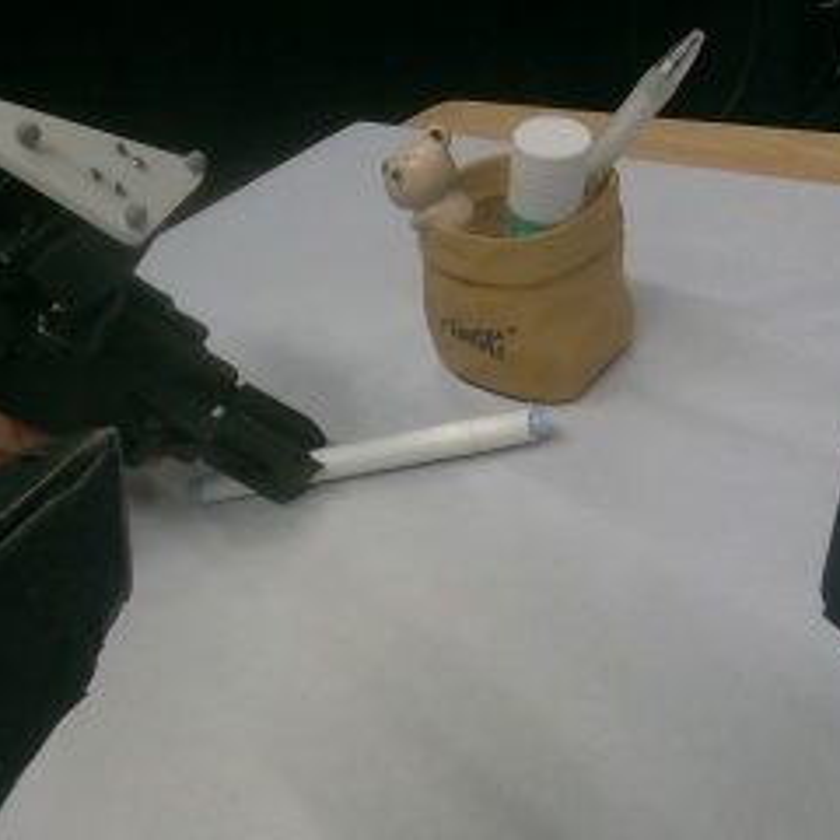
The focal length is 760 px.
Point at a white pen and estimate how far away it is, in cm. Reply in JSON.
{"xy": [659, 82], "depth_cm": 25.2}
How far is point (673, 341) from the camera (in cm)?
31.6
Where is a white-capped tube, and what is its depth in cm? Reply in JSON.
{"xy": [519, 428], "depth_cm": 28.8}
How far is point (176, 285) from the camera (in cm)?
48.8
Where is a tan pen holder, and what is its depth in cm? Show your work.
Location: (530, 313)
Opposite edges: (423, 284), (619, 273)
Apparent size = sqrt((619 - 423)^2 + (284 - 273)^2) = 196 px
Real size ≈ 7.4 cm
Distance = focal length * real size / apparent size = 760 * 7.4 / 196 = 28.7 cm
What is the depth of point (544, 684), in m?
0.216
